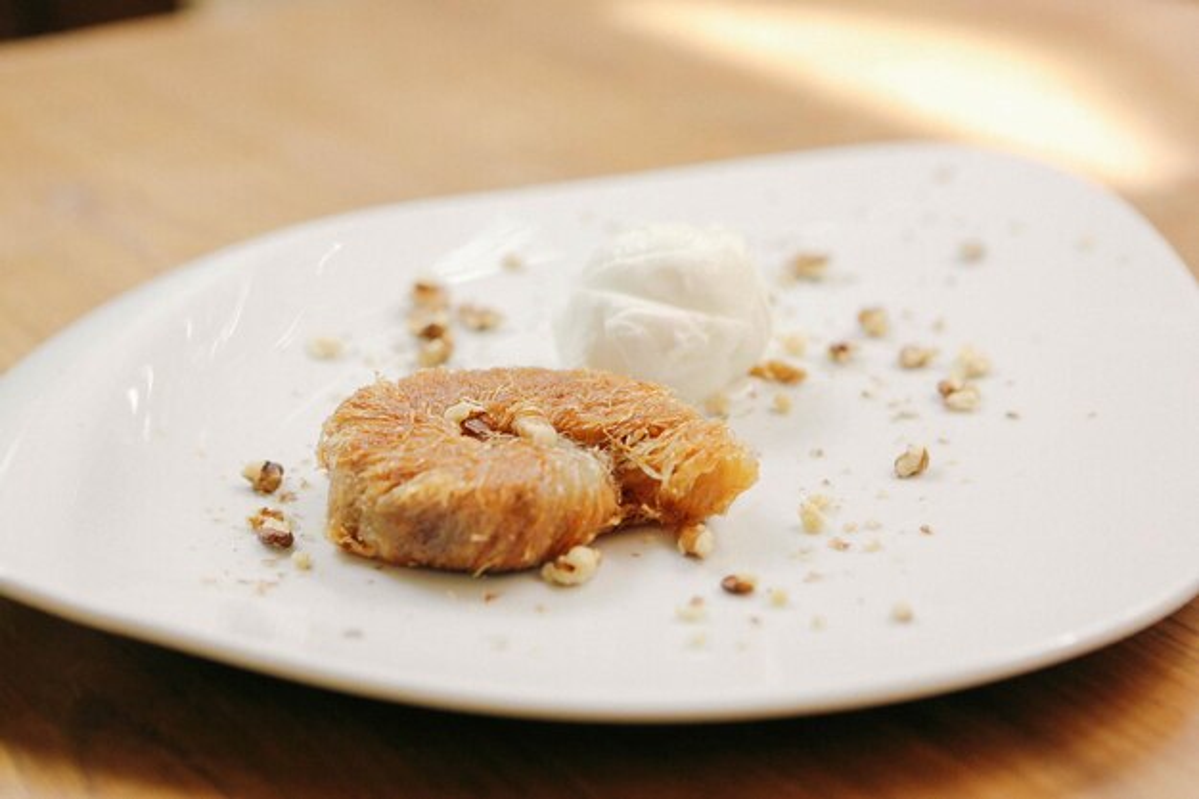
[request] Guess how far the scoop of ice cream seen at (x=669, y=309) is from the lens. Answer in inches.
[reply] 21.4
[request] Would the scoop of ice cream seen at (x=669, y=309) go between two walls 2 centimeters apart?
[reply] no
